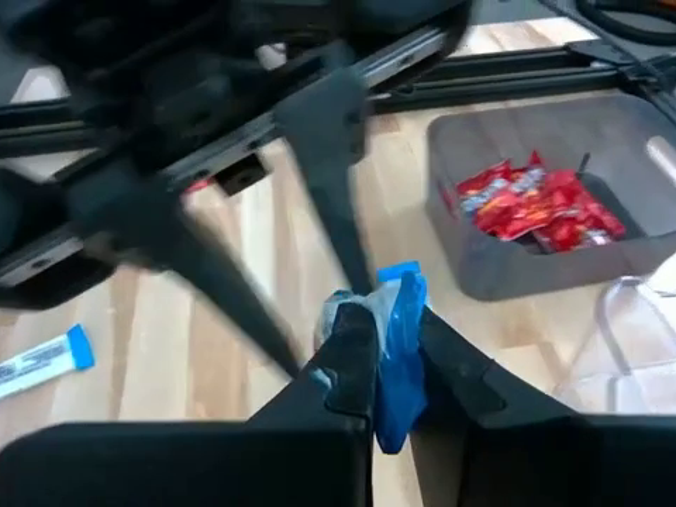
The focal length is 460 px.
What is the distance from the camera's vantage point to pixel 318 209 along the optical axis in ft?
0.45

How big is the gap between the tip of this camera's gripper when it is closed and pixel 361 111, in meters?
0.07

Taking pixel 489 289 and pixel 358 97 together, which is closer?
pixel 358 97

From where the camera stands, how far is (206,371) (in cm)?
32.8

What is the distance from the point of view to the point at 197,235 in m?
0.14

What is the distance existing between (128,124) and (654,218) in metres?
0.41

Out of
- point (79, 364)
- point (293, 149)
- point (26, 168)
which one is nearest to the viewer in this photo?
point (293, 149)

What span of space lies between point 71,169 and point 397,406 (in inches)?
4.50

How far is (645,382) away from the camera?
1.011 ft

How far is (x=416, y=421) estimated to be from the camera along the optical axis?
3.42 inches

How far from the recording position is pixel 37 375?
1.058 feet

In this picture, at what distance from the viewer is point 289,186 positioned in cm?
44.8

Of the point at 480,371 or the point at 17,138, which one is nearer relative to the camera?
the point at 480,371

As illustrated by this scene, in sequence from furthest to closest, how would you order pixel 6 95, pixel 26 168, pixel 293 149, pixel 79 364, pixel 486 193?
pixel 6 95 → pixel 26 168 → pixel 486 193 → pixel 79 364 → pixel 293 149

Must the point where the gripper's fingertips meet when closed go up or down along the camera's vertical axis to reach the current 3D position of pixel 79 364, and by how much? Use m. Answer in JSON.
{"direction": "down", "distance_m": 0.060}

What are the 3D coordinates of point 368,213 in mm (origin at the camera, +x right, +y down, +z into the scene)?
(28, -37, 419)

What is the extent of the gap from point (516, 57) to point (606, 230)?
277mm

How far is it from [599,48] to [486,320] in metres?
0.42

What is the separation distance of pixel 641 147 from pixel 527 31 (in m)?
0.32

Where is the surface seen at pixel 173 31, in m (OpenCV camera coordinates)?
(-0.047, -0.063, 0.131)

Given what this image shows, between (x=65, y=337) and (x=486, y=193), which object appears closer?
(x=65, y=337)

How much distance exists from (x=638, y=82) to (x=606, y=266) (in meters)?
0.31

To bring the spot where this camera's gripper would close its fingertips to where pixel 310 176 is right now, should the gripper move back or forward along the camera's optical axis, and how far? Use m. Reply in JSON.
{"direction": "forward", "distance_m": 0.029}

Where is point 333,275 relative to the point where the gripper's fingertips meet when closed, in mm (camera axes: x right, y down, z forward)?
(-18, 0, 267)

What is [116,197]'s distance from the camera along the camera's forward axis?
12.8cm

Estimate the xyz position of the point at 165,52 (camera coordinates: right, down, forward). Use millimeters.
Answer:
(-50, -58, 133)

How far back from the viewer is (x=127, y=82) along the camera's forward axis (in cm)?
13.2
